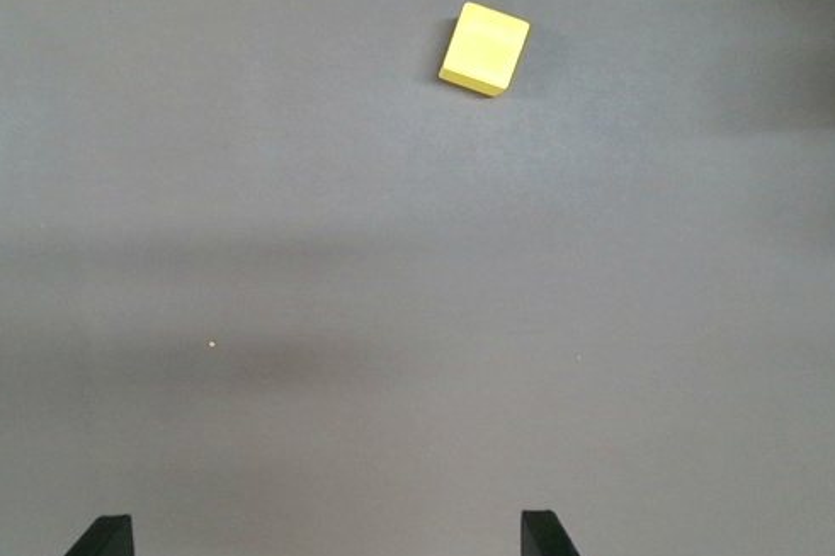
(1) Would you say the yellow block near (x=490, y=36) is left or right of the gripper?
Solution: Relative to the gripper, the yellow block near (x=490, y=36) is on the right.
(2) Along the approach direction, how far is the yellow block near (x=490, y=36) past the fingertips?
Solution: Looking down the gripper's axis, the fingertips are behind the yellow block near (x=490, y=36) by 13.2 in.
